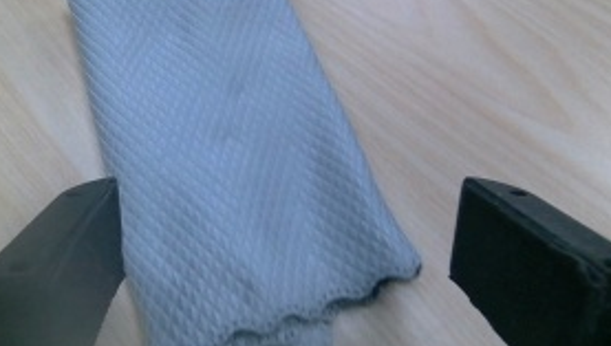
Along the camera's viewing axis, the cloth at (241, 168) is 5.2in out.
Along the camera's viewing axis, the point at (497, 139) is 6.4in out.
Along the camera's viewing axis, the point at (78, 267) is 2.8in out.
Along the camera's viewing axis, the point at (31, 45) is 6.2in out.
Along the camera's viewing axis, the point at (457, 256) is 4.0in out.
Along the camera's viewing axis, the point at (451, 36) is 7.2in out.
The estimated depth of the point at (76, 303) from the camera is 2.8in.
